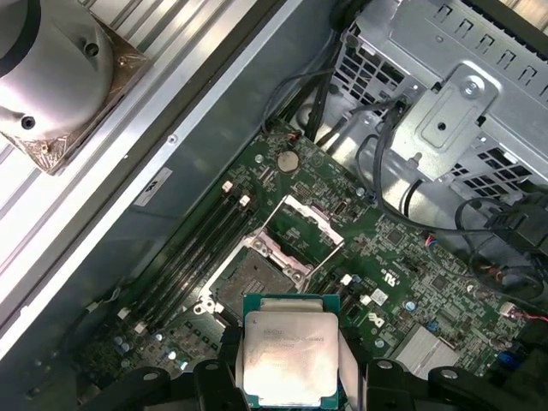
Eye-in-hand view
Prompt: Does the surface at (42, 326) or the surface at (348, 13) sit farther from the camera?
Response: The surface at (348, 13)

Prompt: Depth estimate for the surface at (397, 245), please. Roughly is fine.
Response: ~32 cm

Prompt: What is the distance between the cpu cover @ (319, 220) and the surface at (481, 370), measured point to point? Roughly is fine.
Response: ~21 cm

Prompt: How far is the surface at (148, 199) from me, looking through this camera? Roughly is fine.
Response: ~22 cm

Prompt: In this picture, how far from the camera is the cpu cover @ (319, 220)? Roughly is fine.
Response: ~27 cm

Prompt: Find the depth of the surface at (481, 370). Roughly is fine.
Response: ~31 cm

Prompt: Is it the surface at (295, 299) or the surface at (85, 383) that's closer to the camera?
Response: The surface at (295, 299)

